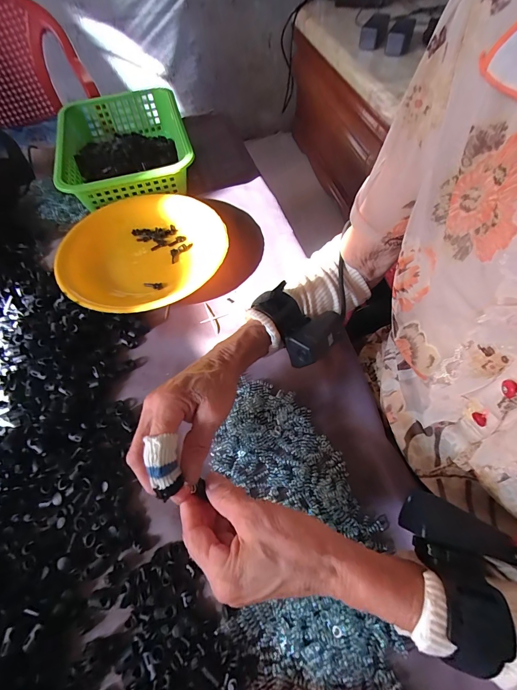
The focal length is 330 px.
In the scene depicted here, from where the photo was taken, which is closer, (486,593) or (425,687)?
(486,593)

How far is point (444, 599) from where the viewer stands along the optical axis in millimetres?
201

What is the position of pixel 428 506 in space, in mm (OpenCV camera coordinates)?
(122, 116, 240)

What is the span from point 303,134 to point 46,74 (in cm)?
104.4

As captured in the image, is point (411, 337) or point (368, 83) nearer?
point (411, 337)

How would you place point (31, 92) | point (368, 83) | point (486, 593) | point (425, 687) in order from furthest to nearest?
point (31, 92) > point (368, 83) > point (425, 687) > point (486, 593)

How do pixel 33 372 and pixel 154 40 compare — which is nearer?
pixel 33 372

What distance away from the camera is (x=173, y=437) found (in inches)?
9.53

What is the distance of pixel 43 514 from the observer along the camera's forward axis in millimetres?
339

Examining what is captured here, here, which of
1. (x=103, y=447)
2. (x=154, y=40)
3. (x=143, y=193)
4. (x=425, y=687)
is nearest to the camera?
(x=425, y=687)

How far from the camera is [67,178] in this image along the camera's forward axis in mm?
576

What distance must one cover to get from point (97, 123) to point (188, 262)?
16.69 inches

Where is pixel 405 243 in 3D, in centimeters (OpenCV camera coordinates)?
(11.9, -8.2, 26.4)

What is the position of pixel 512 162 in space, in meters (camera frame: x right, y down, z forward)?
(0.132, -0.095, 0.170)

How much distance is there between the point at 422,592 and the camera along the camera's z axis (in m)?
0.206

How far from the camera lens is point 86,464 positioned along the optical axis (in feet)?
1.140

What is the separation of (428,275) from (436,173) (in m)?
0.072

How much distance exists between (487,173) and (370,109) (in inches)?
34.91

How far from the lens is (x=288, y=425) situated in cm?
36.9

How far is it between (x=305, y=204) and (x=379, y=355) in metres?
1.399

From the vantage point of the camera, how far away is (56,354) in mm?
407

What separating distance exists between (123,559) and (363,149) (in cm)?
113.1

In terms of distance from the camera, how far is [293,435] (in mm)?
366
